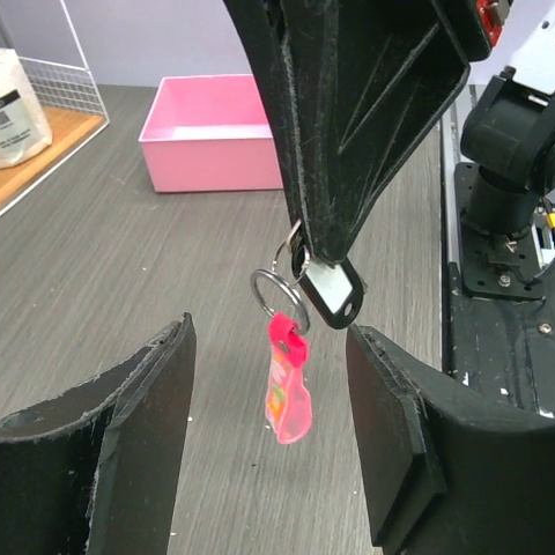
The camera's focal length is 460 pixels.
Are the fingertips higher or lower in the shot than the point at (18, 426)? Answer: higher
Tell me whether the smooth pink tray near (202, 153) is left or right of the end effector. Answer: left
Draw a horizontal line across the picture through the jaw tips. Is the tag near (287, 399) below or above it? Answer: below
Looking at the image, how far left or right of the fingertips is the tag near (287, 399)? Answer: 0.5 cm right
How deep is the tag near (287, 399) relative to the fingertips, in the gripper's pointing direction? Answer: 1.2 cm
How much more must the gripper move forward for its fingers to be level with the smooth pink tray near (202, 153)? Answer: 33.7 cm
